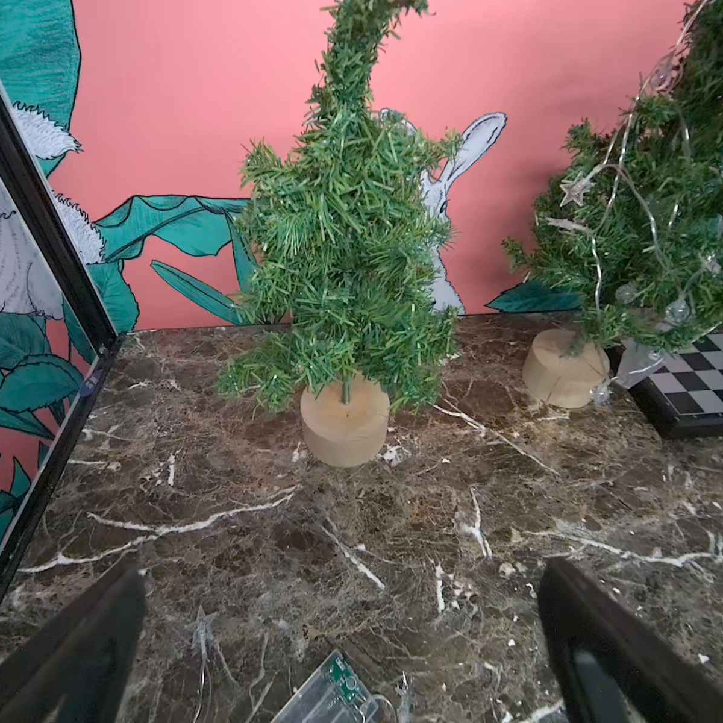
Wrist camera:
Operator: In the end effector's frame, what is the left/right and up/down move toward the tree at [341, 232]?
Robot: 0.1 in to the right; 1.2 in up.
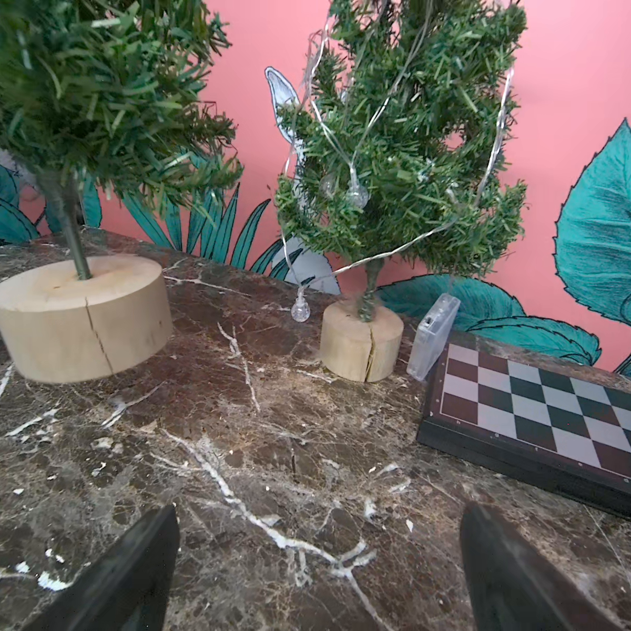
Operator: In the end effector's frame, what is the left/right and up/down move toward the tree at [393, 123]?
Robot: 2.2 in to the right; 3.7 in up.
